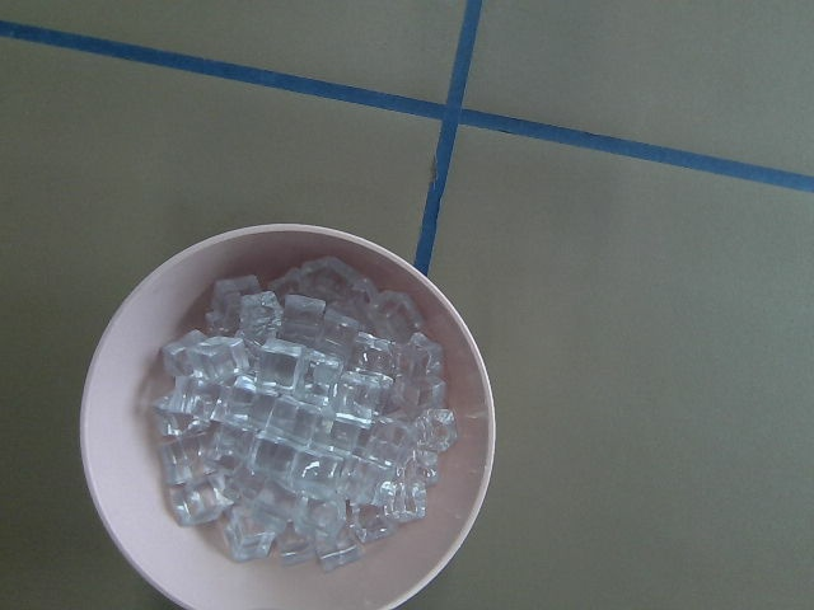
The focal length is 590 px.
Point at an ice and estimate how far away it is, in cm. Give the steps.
Position in the image: (199, 501)
Edge pixels: (173, 509), (221, 494)
Size in the image = sqrt((221 - 173)^2 + (509 - 494)^2) = 50 px
Real size ≈ 2.7 cm
Distance = focal length * real size / size in the image = 590 * 2.7 / 50 = 31.9 cm
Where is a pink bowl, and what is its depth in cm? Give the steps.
Position in the image: (185, 562)
Edge pixels: (82, 417), (494, 417)
Size in the image = 494 - 82 = 412 px
Real size ≈ 20.1 cm
Distance = focal length * real size / size in the image = 590 * 20.1 / 412 = 28.8 cm
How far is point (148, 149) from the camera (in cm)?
38.0
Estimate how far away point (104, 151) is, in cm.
38.0
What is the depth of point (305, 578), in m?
0.331
